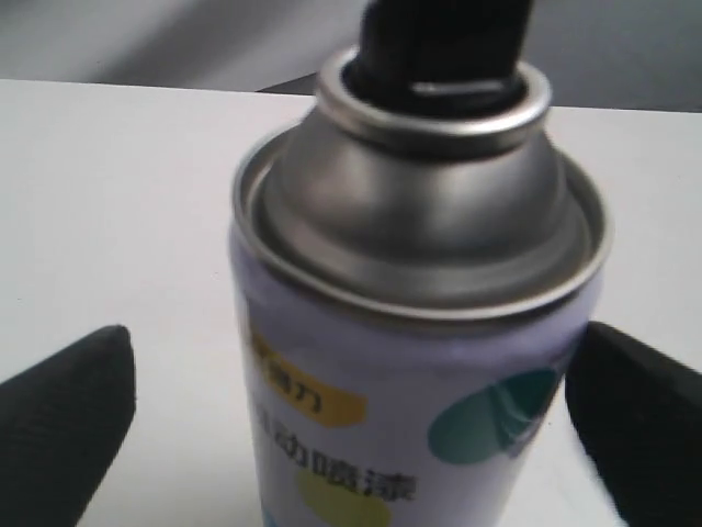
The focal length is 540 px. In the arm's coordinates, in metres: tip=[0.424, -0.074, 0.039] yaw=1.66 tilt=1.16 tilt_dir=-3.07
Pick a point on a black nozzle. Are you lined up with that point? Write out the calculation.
Black nozzle: pixel (434, 57)
Where the gripper would land, going straight down: (356, 383)
Gap right in the picture ≈ 0.004 m
Gap up in the picture ≈ 0.000 m
Picture right, in the arm's axes = (cos(yaw), sin(yaw)) = (cos(1.66), sin(1.66)) = (-0.089, 0.996)
Picture up, in the arm's axes = (-sin(yaw), cos(yaw)) = (-0.996, -0.089)
Move = gap right × picture right + gap up × picture up = 0.004 × (-0.089, 0.996) + 0.000 × (-0.996, -0.089) = (0.000, 0.004) m
Goal = tip + move = (0.424, -0.074) + (0.000, 0.004) = (0.424, -0.070) m
Distance to move = √(0.000² + 0.004²) = 0.004 m
Lined up (within 0.02 m)? 0.004 < 0.02, so yes
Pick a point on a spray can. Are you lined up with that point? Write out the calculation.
Spray can: pixel (420, 246)
Where the gripper would land, going straight down: (356, 383)
Gap right in the picture ≈ 0.004 m
Gap up in the picture ≈ -0.015 m (measured parallel to the ground, though from here the point appears above the landing spot)
Picture right, in the arm's axes = (cos(yaw), sin(yaw)) = (cos(1.66), sin(1.66)) = (-0.089, 0.996)
Picture up, in the arm's axes = (-sin(yaw), cos(yaw)) = (-0.996, -0.089)
Move = gap right × picture right + gap up × picture up = 0.004 × (-0.089, 0.996) + (-0.015) × (-0.996, -0.089) = (0.015, 0.005) m
Goal = tip + move = (0.424, -0.074) + (0.015, 0.005) = (0.439, -0.069) m
Distance to move = √(0.015² + 0.005²) = 0.016 m
Lined up (within 0.02 m)? 0.016 < 0.02, so yes
